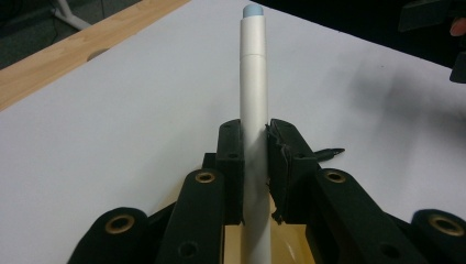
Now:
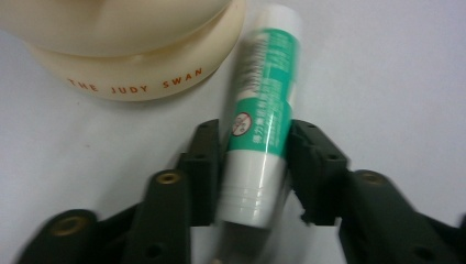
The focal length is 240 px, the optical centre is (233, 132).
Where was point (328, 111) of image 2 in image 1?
out of view
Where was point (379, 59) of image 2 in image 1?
out of view
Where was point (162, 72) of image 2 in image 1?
out of view
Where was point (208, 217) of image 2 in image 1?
on the gripper
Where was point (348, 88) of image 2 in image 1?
out of view
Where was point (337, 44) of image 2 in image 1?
out of view
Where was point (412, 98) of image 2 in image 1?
out of view
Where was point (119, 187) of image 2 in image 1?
out of view
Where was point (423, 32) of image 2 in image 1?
out of view
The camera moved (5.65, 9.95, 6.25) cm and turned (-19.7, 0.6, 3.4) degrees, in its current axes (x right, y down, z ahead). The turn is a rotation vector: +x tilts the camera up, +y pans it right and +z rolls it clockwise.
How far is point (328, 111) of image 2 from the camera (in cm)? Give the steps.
Match in image 1: out of view, so can't triangulate
Estimated depth ≈ 12.1 cm
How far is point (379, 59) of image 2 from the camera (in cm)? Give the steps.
Match in image 1: out of view, so can't triangulate
Estimated depth ≈ 13.3 cm
